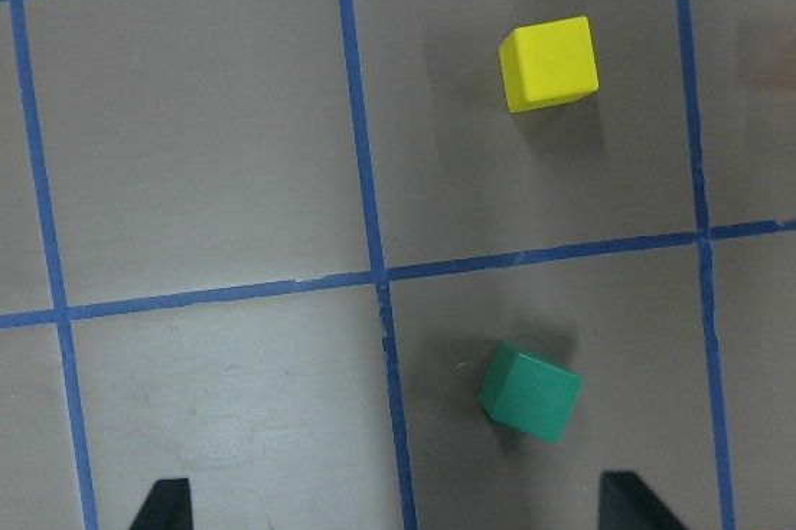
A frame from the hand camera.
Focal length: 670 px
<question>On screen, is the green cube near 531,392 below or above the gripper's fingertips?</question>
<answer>above</answer>
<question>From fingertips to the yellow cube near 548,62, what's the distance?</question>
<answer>359 millimeters</answer>
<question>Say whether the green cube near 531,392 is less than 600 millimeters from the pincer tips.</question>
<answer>yes</answer>
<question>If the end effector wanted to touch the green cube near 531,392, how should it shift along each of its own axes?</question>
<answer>115 millimeters to the right, then 71 millimeters down, then 286 millimeters forward</answer>
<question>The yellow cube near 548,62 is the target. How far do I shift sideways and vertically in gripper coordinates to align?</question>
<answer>124 millimeters to the right, then 149 millimeters up</answer>
